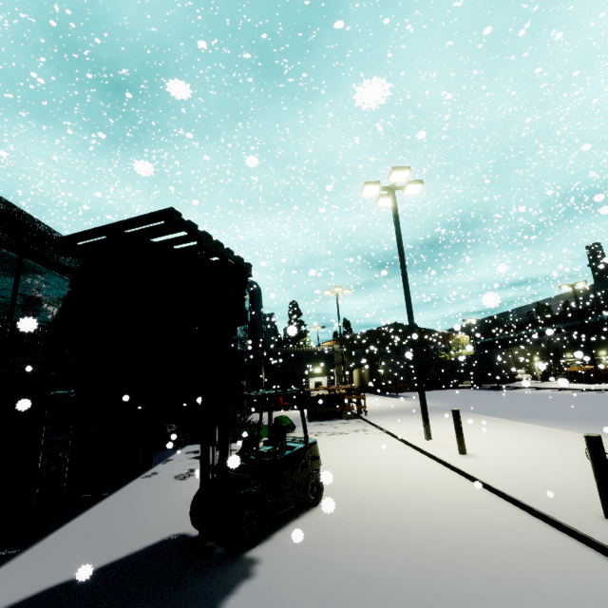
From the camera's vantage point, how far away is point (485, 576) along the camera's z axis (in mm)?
3643

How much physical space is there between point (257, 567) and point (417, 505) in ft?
10.4

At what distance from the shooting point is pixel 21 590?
3.95m

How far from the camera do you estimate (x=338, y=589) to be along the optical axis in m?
3.58

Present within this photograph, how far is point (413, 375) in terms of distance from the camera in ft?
154

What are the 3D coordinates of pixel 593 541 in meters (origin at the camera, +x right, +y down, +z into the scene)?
(3.83, 3.14, 4.03)

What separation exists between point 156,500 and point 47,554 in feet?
7.16

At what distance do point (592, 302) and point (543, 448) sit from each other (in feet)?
129

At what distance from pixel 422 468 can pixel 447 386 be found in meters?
42.5

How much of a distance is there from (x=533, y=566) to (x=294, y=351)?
23251mm

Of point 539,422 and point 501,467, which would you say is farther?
point 539,422

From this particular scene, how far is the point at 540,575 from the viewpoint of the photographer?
3.61 meters

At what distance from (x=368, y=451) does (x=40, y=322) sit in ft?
47.4

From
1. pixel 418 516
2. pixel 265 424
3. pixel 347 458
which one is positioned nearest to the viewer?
pixel 418 516

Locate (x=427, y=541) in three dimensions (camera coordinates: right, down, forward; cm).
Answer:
(181, 350, 447)

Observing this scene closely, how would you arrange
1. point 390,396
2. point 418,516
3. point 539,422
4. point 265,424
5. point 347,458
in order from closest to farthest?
point 418,516, point 347,458, point 539,422, point 265,424, point 390,396

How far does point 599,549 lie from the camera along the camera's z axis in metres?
3.95

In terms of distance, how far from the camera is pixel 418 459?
8695mm

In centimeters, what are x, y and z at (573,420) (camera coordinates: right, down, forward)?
(1205, 521, 1360)

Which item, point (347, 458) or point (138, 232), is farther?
point (347, 458)

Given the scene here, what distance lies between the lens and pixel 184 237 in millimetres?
4184

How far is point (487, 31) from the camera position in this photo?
21.4 feet

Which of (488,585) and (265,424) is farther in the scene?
(265,424)
